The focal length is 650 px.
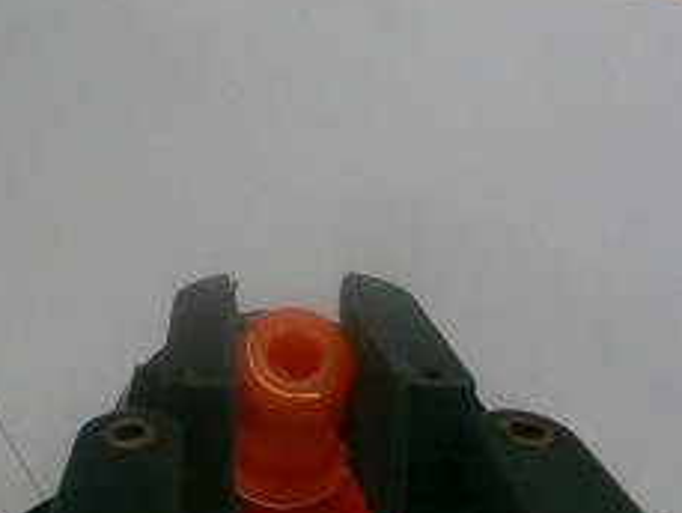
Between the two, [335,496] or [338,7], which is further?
[338,7]

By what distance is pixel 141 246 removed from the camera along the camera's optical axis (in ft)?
0.609

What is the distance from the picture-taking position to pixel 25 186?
203 millimetres

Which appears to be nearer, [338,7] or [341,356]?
[341,356]

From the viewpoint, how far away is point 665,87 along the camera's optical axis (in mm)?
244

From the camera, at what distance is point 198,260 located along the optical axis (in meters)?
0.182

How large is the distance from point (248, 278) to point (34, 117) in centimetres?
11.9

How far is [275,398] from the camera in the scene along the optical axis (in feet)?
0.296

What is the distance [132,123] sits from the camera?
0.750ft

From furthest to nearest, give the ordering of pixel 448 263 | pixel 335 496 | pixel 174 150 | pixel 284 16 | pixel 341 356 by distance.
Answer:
pixel 284 16, pixel 174 150, pixel 448 263, pixel 335 496, pixel 341 356

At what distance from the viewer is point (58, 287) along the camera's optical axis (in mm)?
173

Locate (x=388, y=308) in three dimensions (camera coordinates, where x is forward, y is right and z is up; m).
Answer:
(0.095, 0.006, -0.008)

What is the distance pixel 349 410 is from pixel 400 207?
0.112 meters

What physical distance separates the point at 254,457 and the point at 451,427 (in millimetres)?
32

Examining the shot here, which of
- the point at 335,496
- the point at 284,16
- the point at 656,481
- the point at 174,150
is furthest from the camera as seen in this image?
the point at 284,16

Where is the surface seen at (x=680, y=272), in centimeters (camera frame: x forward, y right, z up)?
(18.3, 8.6, -0.5)

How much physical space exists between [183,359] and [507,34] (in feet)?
0.758

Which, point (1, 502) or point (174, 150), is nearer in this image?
point (1, 502)

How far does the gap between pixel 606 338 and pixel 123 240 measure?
0.432ft

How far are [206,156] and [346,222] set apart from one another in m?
0.056

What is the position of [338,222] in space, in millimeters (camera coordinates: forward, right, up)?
(194, -2, 10)

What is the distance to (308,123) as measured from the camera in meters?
0.229

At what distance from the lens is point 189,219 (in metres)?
0.194
